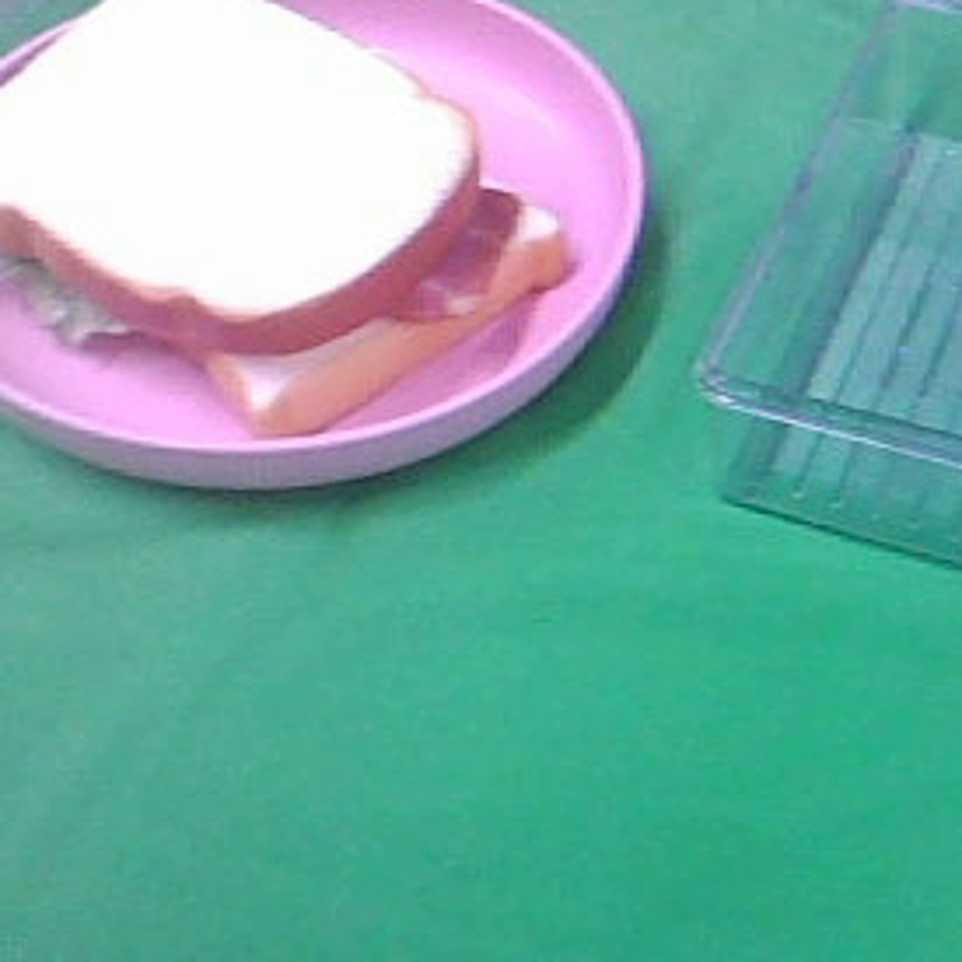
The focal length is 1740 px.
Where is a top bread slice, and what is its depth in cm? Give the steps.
Position in the image: (204, 159)
Edge pixels: (24, 66), (422, 279)
Apparent span = sqrt((422 - 24)^2 + (279 - 66)^2) = 451 px
Real span ≈ 13.0 cm
Distance = focal length * real span / apparent span = 1740 * 13.0 / 451 = 50.2 cm
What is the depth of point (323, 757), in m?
0.41
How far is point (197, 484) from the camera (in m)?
0.45
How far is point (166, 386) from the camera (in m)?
0.48
